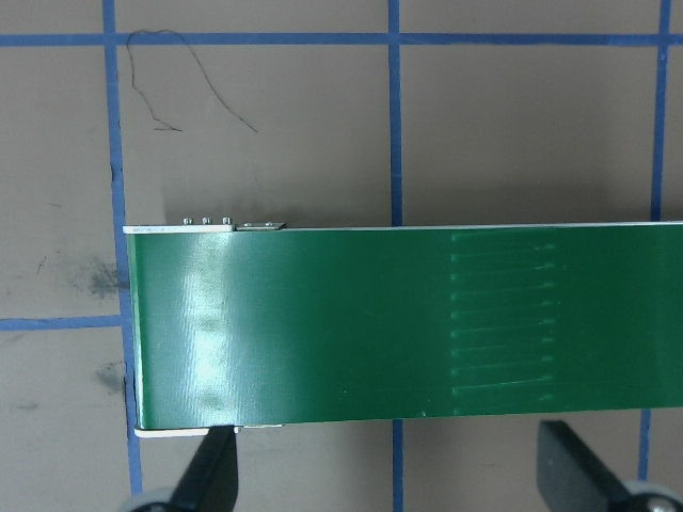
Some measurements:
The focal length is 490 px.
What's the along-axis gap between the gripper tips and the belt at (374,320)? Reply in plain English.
0.219 m from the fingertips.

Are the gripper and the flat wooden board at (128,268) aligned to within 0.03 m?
I can't spot any flat wooden board.

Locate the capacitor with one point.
There isn't a capacitor in this view.

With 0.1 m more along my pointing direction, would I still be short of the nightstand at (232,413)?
I can't tell, because I don't see any nightstand.

